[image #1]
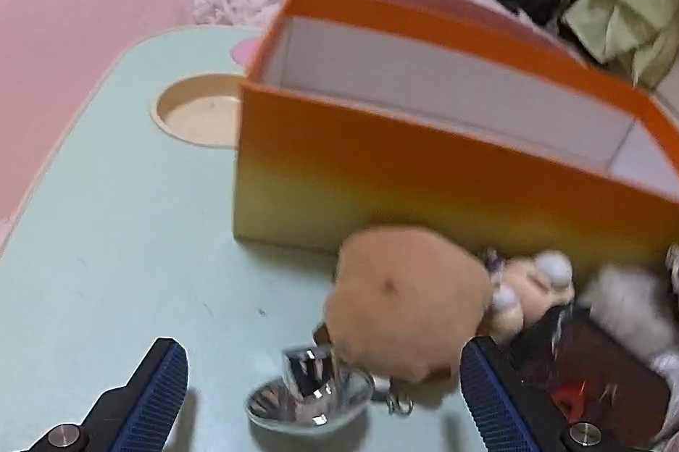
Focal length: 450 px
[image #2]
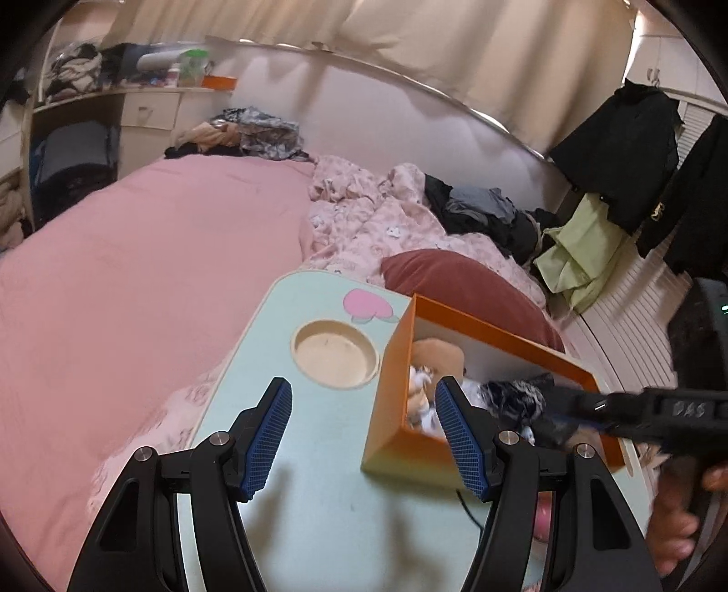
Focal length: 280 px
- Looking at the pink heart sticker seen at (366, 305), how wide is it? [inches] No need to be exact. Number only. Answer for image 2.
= 2
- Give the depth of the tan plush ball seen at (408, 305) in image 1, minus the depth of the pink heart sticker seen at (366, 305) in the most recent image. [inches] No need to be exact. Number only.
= -7
